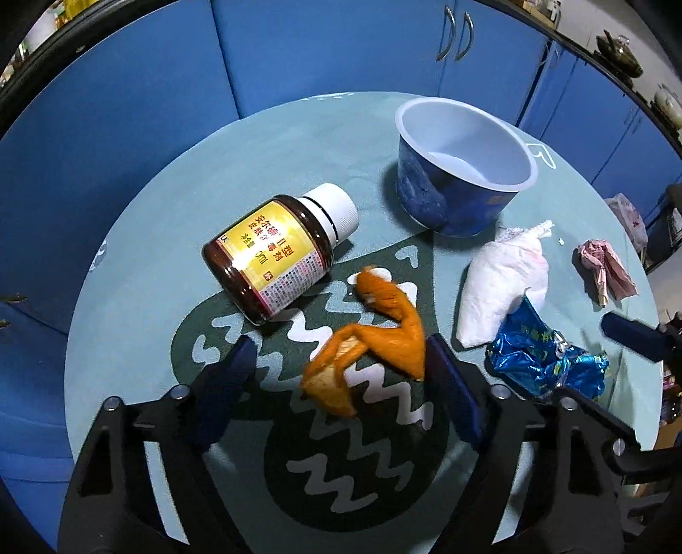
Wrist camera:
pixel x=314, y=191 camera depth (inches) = 4.7
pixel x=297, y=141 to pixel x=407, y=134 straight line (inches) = 4.3
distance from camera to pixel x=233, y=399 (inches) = 3.4
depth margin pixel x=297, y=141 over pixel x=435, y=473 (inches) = 3.9
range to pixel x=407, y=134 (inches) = 4.4
